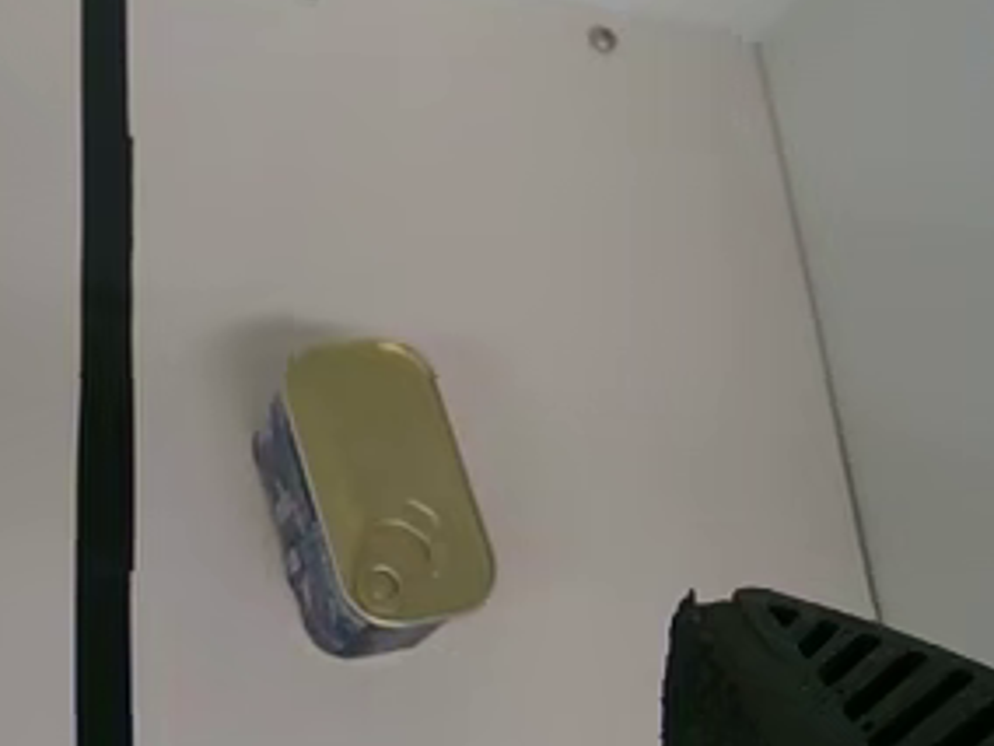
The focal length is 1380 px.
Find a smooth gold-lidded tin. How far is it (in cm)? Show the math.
Location: (383, 530)
Endpoints: (320, 349), (415, 642)
Apparent span = √((415 − 320)² + (642 − 349)²) = 308 px
Real span ≈ 10.3 cm
Distance = focal length × real span / apparent span = 1380 × 10.3 / 308 = 46.1 cm
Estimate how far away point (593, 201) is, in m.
0.590
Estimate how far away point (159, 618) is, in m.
0.461
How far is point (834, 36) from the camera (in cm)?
60.6
